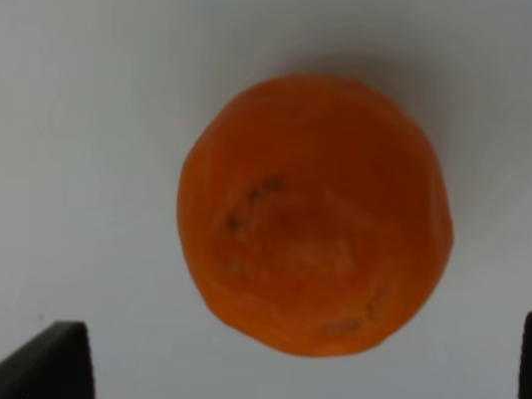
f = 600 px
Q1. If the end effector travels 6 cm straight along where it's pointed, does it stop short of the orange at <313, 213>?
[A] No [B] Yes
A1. A

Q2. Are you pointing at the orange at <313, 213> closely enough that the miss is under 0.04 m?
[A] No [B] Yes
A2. B

